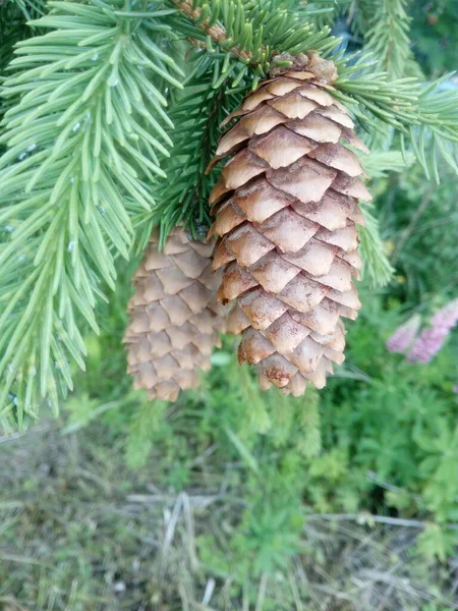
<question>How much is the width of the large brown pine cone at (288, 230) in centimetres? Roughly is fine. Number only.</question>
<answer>4</answer>
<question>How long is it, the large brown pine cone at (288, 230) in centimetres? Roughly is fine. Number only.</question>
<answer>9</answer>
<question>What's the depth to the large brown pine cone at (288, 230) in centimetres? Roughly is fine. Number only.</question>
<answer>19</answer>
